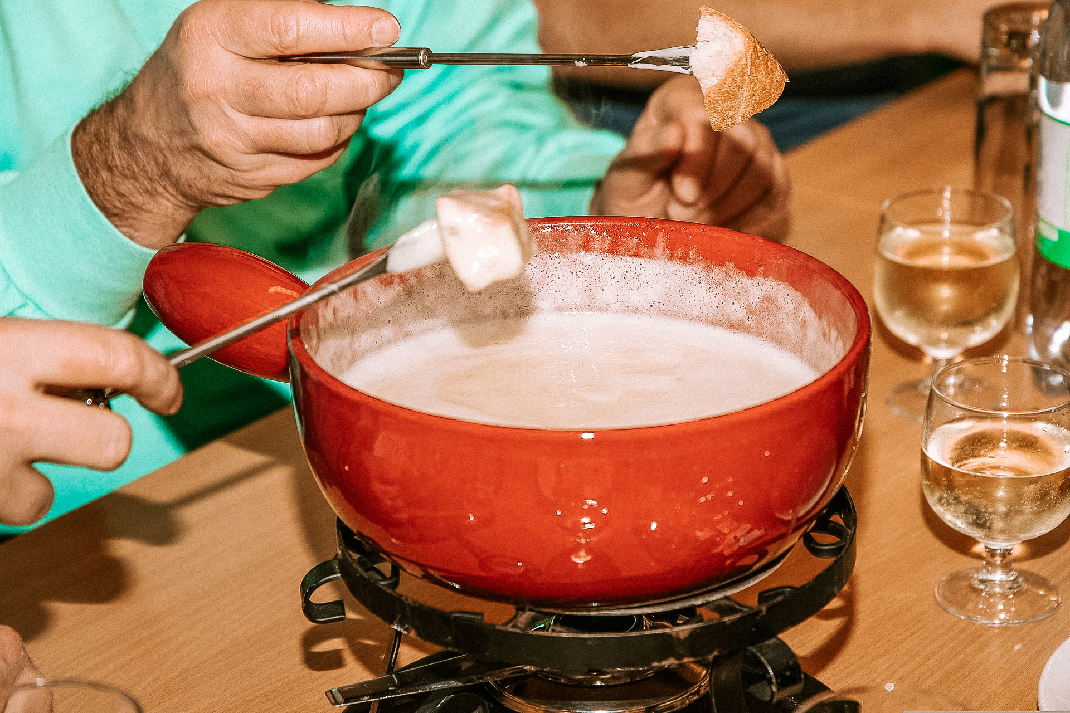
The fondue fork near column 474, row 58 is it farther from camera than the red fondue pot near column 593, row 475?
yep
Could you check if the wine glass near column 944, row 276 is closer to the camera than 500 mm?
nope
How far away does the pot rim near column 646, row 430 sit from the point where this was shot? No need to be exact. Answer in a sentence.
Seen from the camera, the pot rim near column 646, row 430 lies at a depth of 55 cm.
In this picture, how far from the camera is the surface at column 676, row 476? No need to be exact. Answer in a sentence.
The distance from the camera to the surface at column 676, row 476 is 56 cm.
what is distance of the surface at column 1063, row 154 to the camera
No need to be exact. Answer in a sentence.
In camera coordinates, the surface at column 1063, row 154 has a depth of 80 cm.
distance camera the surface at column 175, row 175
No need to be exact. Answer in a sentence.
The surface at column 175, row 175 lies at roughly 89 cm from the camera.
